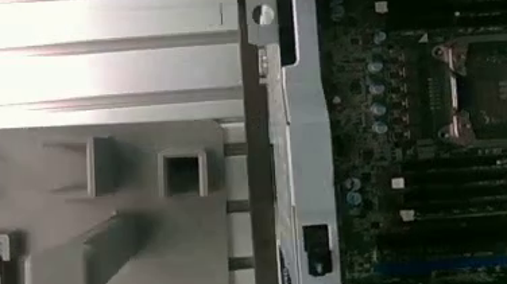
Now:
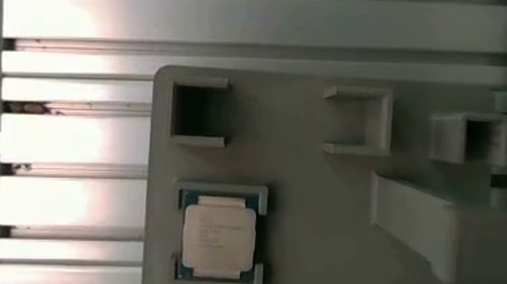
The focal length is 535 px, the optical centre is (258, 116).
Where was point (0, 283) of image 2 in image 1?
out of view
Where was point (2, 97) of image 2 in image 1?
out of view
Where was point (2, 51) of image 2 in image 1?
out of view
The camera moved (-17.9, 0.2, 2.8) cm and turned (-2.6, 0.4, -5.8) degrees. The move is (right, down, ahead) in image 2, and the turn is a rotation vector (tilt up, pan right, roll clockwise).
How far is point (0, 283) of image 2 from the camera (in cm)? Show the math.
Match in image 1: out of view, so can't triangulate
Depth ≈ 33.5 cm
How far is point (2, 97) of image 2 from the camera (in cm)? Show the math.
Match in image 1: out of view, so can't triangulate
Depth ≈ 33.4 cm
